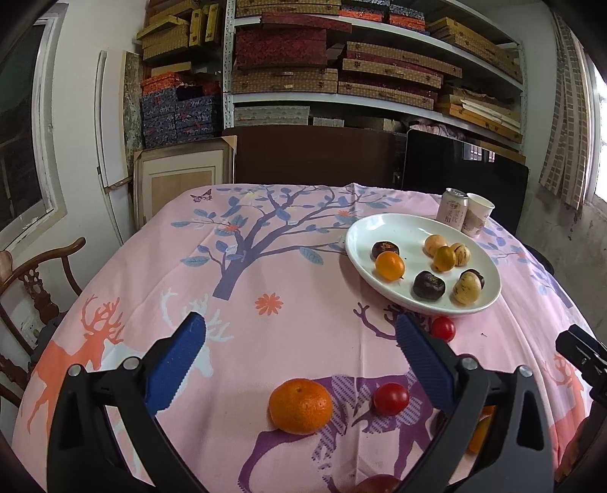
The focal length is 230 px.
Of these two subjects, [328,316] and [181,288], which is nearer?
[328,316]

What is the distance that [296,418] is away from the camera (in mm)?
127

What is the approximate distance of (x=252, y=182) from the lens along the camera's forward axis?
45.96 inches

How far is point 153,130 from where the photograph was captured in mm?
1096

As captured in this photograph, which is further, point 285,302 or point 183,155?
point 183,155

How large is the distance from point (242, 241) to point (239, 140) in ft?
2.992

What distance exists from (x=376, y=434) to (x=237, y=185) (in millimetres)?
621

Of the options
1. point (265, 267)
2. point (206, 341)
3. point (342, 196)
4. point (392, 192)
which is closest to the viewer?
point (206, 341)

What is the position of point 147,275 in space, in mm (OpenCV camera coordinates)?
(-214, 36, 277)

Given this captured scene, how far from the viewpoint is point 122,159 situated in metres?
1.002

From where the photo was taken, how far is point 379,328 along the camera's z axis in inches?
9.24

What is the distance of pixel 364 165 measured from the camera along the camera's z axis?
43.70 inches

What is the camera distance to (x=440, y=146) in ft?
3.094

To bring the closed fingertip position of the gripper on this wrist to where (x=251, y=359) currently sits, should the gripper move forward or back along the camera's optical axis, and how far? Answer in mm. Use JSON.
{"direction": "forward", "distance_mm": 72}

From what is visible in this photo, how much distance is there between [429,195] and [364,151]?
0.570 meters

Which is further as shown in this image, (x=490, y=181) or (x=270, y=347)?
(x=490, y=181)

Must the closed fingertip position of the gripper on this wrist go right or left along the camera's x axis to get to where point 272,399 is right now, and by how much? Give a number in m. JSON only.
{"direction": "left", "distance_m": 0.020}

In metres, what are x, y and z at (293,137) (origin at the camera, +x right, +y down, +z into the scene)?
(-0.033, -0.562, 1.070)

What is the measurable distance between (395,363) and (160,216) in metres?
0.505

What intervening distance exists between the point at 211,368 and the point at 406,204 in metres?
0.546

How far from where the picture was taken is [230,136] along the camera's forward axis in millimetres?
1037

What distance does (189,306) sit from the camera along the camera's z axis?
252 millimetres

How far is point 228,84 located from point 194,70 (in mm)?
551

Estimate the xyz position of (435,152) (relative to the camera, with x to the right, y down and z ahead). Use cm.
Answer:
(68.5, -49.3, 96.4)

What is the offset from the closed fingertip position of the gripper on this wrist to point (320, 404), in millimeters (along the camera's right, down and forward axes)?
(14, 72, 5)

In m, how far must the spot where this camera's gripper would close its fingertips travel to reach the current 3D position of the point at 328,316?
0.130

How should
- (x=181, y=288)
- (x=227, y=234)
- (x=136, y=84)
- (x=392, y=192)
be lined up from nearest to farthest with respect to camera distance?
(x=181, y=288) → (x=227, y=234) → (x=392, y=192) → (x=136, y=84)
